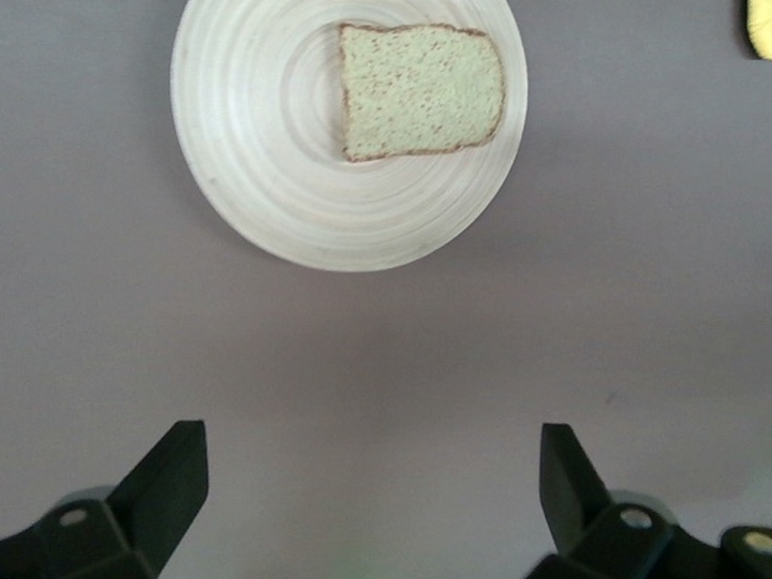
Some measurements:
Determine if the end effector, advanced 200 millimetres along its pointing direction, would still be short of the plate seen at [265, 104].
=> Yes.
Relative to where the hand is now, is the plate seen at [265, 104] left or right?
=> Left.
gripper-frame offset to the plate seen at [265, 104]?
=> Left by 113 millimetres, up by 151 millimetres, forward by 337 millimetres.
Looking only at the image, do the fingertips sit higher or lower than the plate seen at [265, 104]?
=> Lower.
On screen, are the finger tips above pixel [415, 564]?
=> Yes.
